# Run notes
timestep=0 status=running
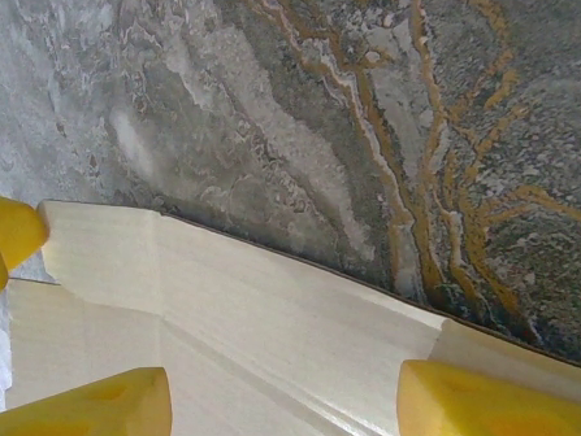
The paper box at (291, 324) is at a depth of 5 inches.
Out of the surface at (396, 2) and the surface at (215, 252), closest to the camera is the surface at (396, 2).
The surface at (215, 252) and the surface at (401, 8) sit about 3 inches from each other.
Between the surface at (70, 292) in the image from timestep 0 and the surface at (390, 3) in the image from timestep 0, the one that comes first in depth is the surface at (390, 3) in the image from timestep 0.
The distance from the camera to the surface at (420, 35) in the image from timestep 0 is 3 inches.
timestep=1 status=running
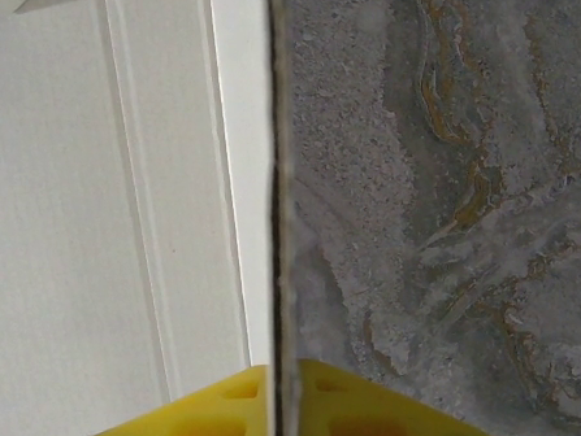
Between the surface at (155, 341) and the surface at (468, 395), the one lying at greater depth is the surface at (468, 395).
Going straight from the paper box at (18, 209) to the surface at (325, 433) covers 6 inches.
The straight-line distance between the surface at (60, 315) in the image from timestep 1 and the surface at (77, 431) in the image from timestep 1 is 2 inches.
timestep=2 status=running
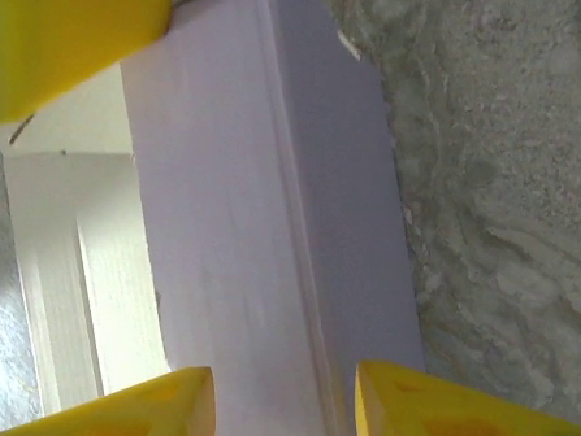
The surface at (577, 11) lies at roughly 8 inches from the camera.
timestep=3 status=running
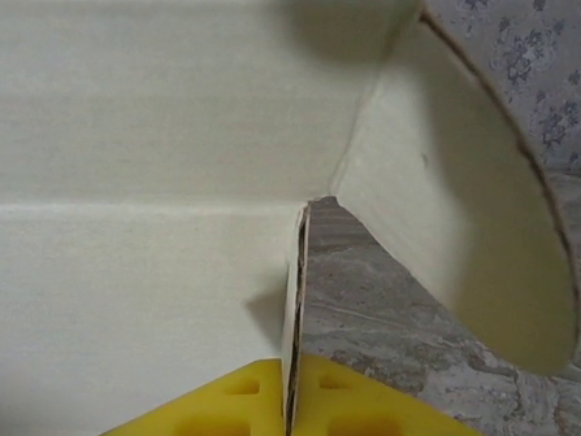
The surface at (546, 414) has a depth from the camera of 10 inches.
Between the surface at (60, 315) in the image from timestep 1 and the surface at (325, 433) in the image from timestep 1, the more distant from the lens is the surface at (60, 315) in the image from timestep 1.
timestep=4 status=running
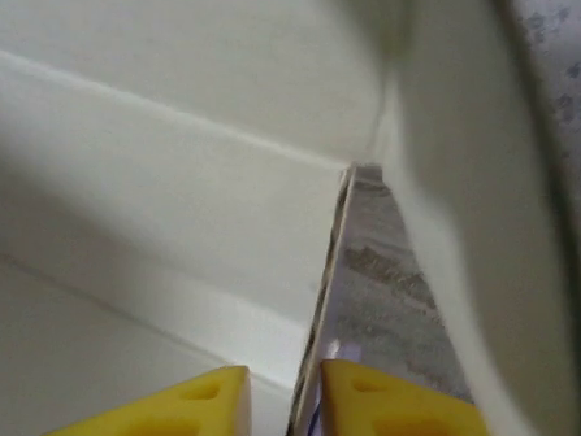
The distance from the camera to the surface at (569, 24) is 18 inches.
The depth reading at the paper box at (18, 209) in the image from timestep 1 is 7 inches.
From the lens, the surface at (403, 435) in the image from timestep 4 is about 3 inches away.
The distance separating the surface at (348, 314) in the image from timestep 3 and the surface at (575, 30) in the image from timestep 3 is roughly 14 inches.
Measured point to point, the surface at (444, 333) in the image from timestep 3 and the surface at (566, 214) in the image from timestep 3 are 8 inches apart.
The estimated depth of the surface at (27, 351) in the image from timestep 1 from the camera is 8 inches.
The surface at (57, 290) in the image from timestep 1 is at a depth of 8 inches.
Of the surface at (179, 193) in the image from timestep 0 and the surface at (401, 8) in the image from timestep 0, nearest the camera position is the surface at (401, 8) in the image from timestep 0.
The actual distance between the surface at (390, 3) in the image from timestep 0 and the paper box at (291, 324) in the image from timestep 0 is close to 3 inches.
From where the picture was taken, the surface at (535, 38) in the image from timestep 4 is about 18 inches away.
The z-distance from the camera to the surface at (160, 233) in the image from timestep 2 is 4 inches.
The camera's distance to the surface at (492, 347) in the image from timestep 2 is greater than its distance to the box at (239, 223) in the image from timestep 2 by 5 inches.
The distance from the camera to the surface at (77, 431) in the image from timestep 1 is 8 inches.
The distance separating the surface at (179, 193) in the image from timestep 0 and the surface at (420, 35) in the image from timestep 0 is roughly 4 inches.
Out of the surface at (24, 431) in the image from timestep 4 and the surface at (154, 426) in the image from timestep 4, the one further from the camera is the surface at (24, 431) in the image from timestep 4.
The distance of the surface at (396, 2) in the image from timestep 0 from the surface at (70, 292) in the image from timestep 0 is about 6 inches.
